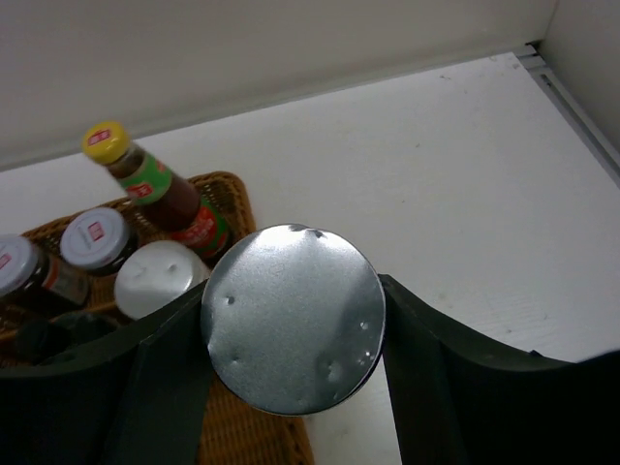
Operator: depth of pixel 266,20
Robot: 49.2 cm
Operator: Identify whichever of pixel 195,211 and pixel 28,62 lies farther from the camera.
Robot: pixel 28,62
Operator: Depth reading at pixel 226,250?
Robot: 42.4 cm
